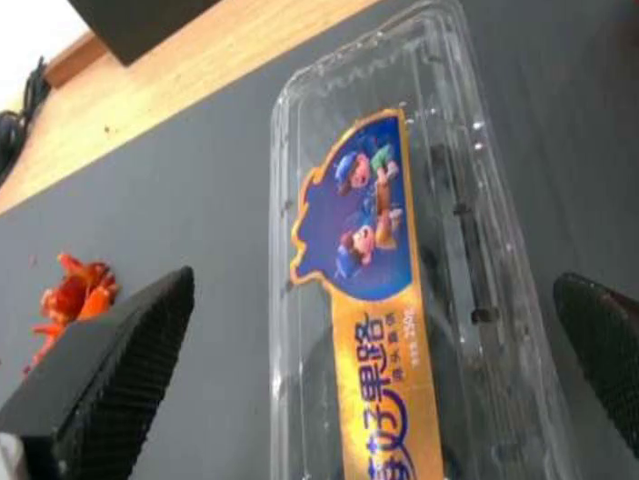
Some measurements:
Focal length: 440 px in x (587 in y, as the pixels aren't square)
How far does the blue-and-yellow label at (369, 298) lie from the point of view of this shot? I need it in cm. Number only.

16.9

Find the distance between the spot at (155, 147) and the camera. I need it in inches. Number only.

16.0

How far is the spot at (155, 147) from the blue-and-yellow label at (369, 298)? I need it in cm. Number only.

30.0

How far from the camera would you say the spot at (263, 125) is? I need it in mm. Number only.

338

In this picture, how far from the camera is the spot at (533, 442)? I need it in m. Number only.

0.157

